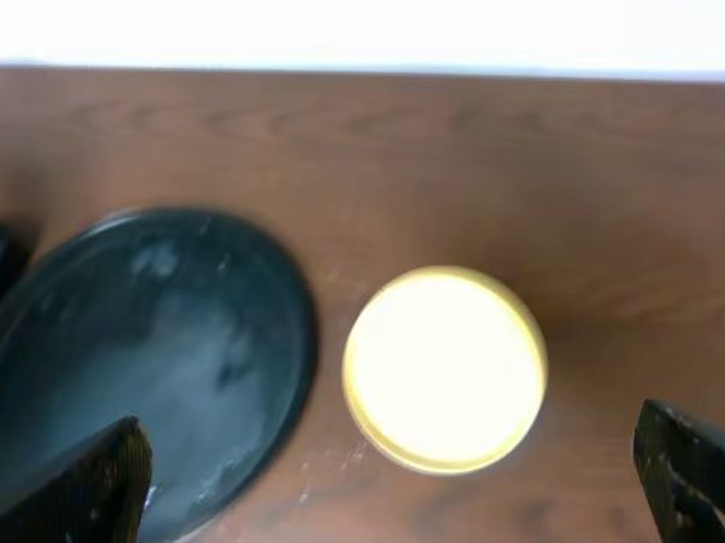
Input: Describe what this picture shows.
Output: A blurry view of a brown wooden surface with a large dark round object on the left and a bright white round object with a yellowish rim near the middle, between two dark gripper fingers.
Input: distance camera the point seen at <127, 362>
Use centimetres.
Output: About 51.3 centimetres
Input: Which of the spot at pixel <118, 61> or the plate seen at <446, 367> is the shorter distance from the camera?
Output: The plate seen at <446, 367>
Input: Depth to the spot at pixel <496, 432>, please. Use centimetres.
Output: About 44.6 centimetres
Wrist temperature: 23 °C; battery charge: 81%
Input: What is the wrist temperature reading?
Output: The wrist temperature is 23 °C.
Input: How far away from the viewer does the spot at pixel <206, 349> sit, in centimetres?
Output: About 51.2 centimetres
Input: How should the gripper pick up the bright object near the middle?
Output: Center the fingers over it and close them gently on opposite sides.
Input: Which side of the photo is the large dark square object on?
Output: The left, but it's round, not square.
